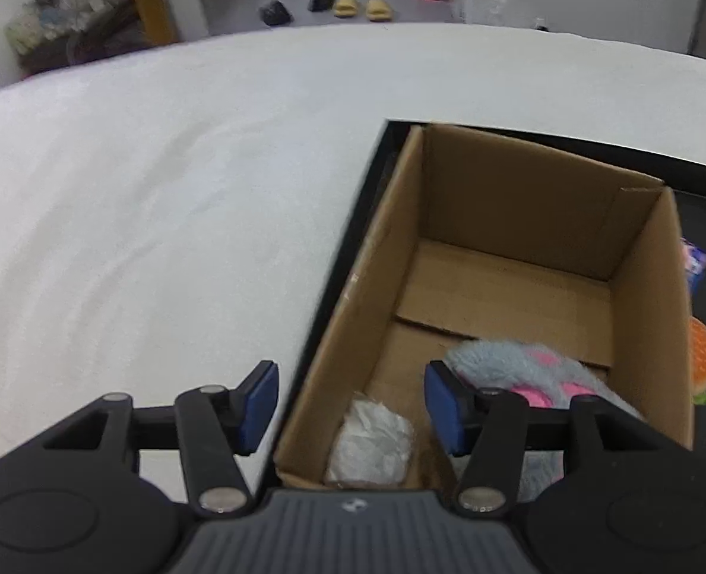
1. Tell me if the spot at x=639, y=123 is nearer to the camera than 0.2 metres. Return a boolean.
False
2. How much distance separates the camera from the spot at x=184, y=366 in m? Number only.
0.282
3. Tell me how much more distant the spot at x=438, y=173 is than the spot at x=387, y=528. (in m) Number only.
0.202
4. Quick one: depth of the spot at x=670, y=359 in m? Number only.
0.160
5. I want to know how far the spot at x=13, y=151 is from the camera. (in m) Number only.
0.521
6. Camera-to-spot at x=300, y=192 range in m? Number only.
0.373
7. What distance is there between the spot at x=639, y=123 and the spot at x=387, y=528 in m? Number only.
0.510
